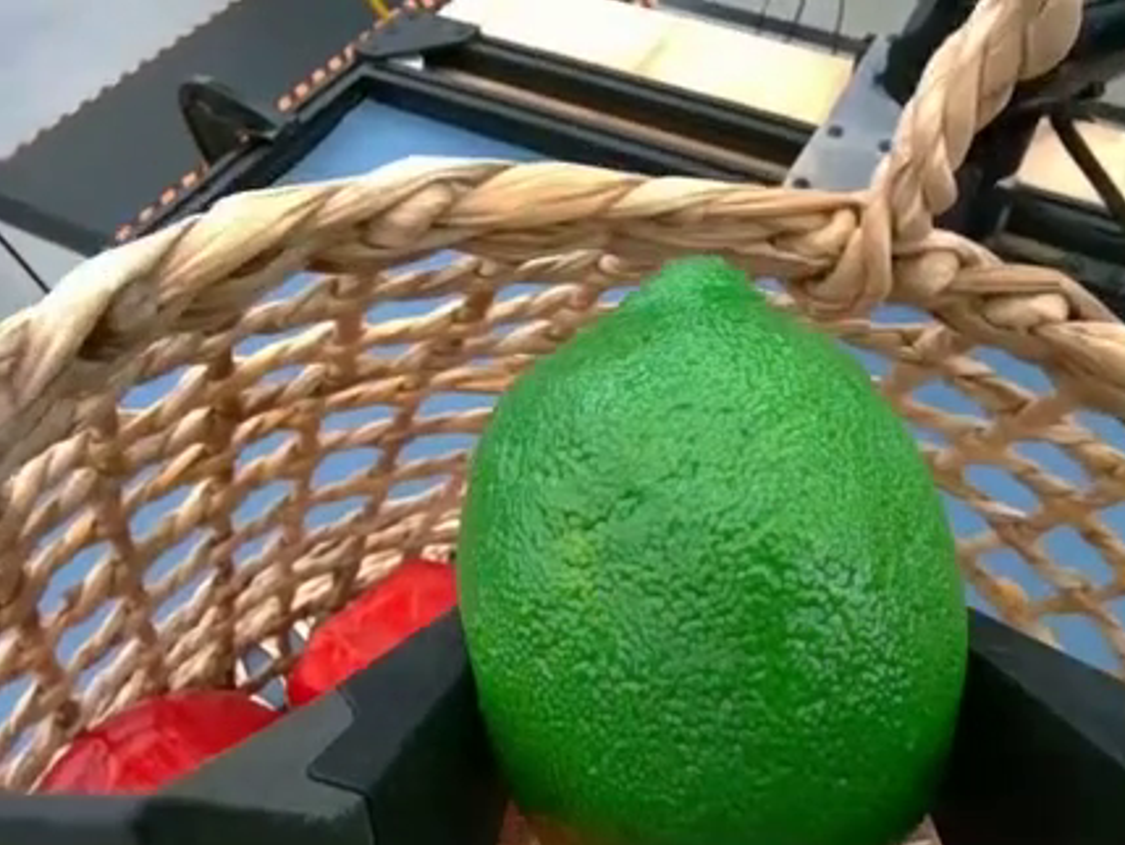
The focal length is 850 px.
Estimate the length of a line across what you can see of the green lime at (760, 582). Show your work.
True span ≈ 4.8 cm
Endpoints: (504, 772), (924, 462)
Apparent span = √((924 − 504)² + (772 − 462)²) = 522 px
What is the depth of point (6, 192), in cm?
184.3
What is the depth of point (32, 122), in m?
2.02
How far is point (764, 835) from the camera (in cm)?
6.9
